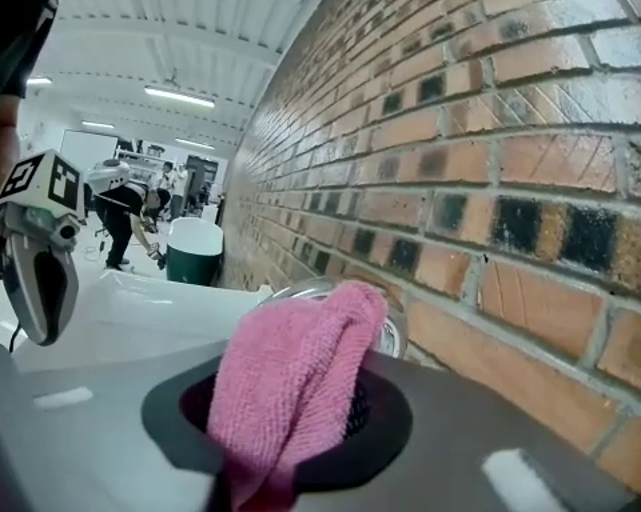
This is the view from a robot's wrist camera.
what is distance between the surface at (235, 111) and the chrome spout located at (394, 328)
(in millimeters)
4687 mm
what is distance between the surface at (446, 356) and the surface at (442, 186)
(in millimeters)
185 mm
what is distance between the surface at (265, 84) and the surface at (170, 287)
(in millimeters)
3419 mm
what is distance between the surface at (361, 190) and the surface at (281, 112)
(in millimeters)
964 mm
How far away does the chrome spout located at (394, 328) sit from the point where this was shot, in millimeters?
155 mm
